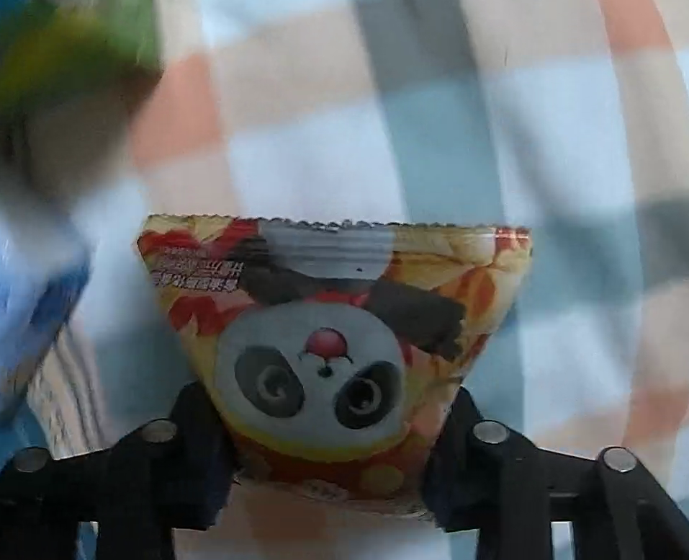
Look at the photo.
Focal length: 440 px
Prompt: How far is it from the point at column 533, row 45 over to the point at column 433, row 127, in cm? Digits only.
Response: 3.6

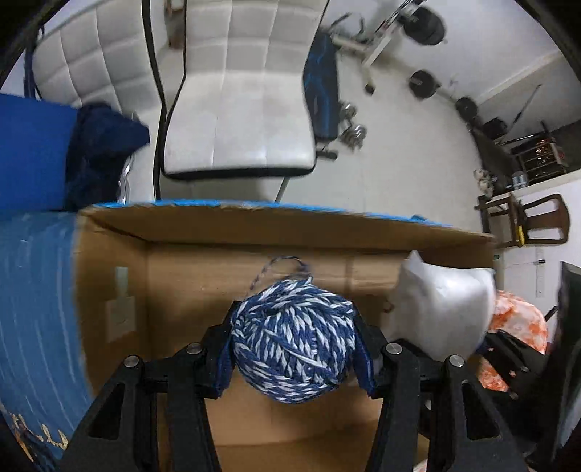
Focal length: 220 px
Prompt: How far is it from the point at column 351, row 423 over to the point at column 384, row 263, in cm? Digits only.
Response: 21.4

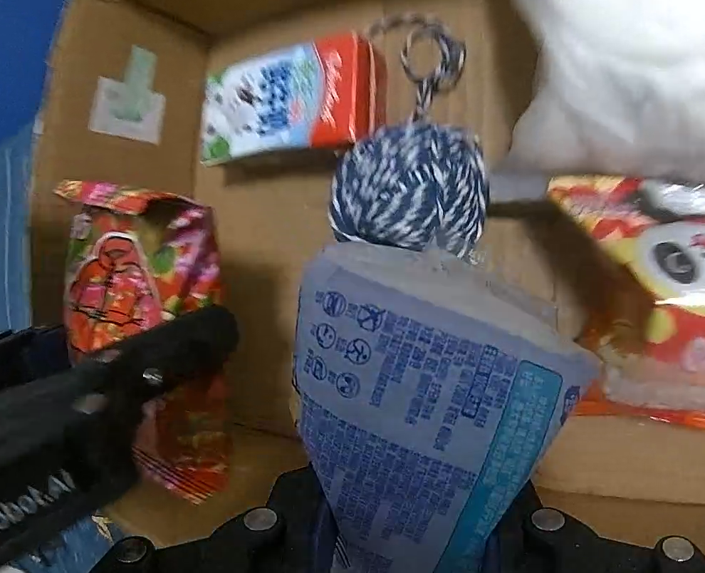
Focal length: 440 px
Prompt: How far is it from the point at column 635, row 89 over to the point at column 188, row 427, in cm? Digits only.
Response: 15.9

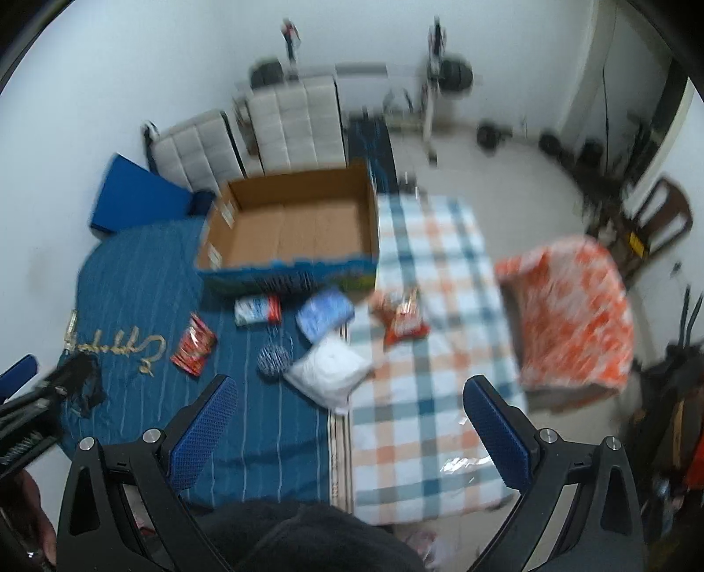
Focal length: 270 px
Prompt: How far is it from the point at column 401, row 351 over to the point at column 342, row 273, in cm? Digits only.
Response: 17.6

